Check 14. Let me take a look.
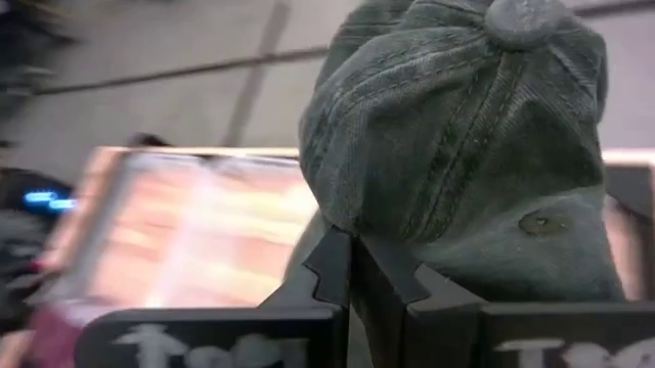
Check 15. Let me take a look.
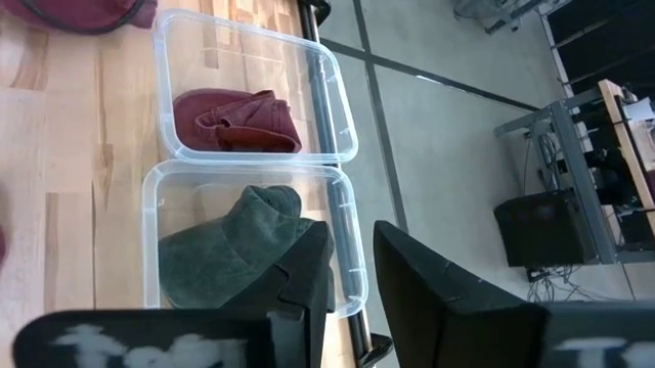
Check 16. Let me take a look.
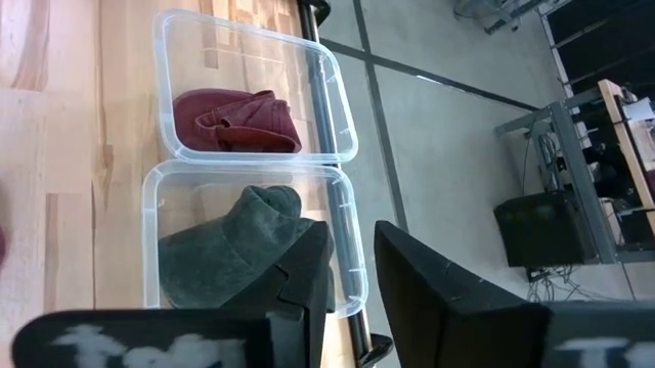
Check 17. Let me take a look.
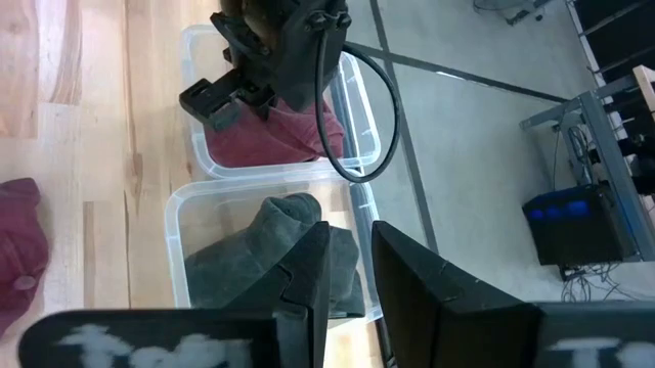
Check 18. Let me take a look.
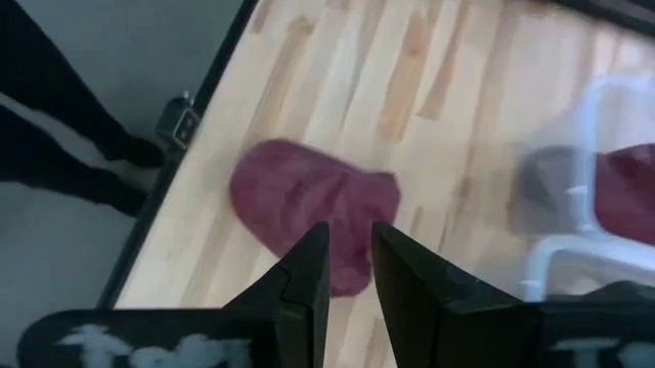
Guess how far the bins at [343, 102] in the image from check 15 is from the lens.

0.495 meters

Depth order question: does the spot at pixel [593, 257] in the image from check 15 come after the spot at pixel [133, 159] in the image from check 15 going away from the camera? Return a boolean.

True

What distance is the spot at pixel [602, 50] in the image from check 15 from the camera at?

3.723 meters

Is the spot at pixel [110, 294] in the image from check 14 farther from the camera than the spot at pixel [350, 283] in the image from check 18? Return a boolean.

True

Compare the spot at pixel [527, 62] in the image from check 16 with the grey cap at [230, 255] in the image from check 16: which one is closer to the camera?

The grey cap at [230, 255] in the image from check 16

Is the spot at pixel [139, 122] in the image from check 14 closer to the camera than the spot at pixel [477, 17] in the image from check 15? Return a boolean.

True

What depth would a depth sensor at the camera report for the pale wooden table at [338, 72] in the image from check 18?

0.497 meters

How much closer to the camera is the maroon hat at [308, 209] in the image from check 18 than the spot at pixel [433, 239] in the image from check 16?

1.750 meters

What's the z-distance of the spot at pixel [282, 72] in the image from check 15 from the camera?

0.623 meters

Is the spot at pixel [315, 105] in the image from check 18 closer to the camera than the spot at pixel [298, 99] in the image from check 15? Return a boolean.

True

